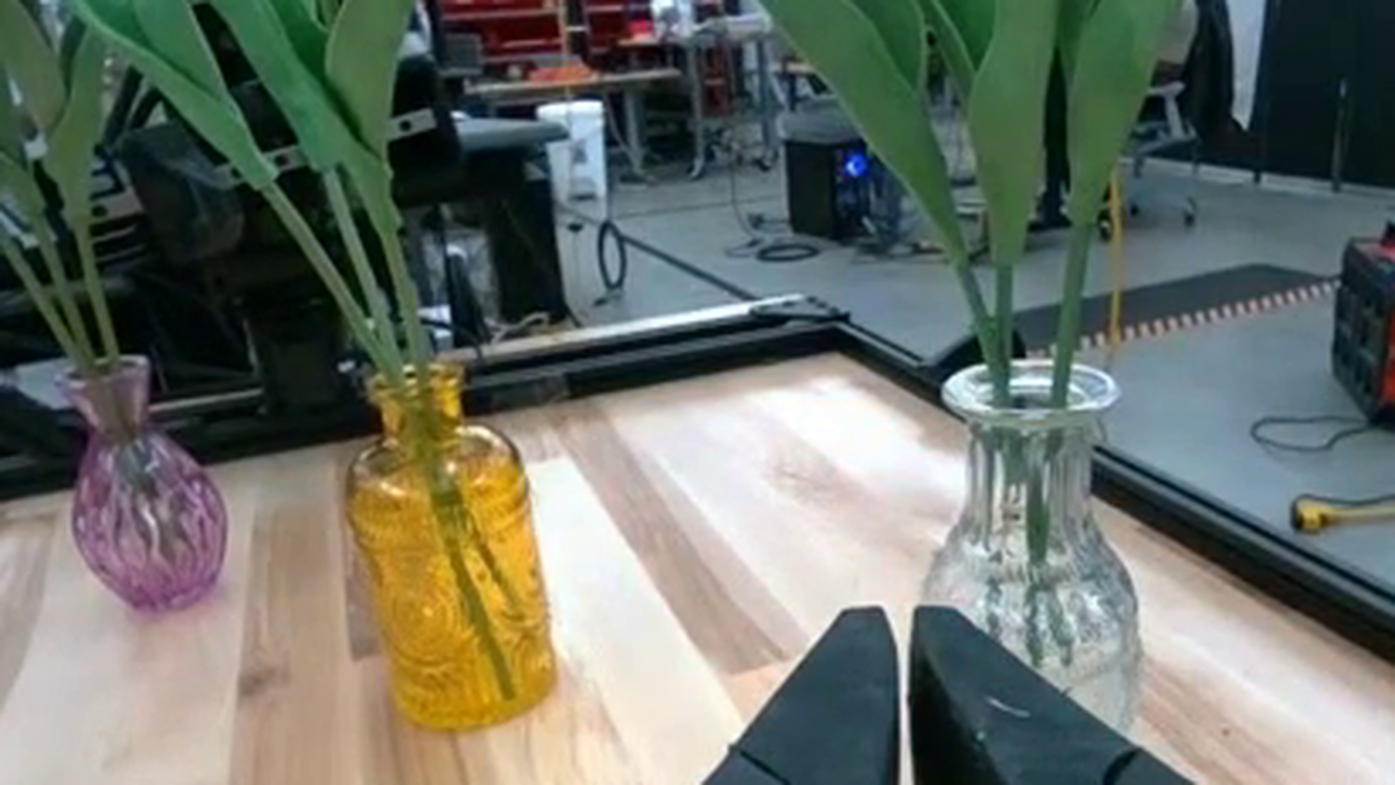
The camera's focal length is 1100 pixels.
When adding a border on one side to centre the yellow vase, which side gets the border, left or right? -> left
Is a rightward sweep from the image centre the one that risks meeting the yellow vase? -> no
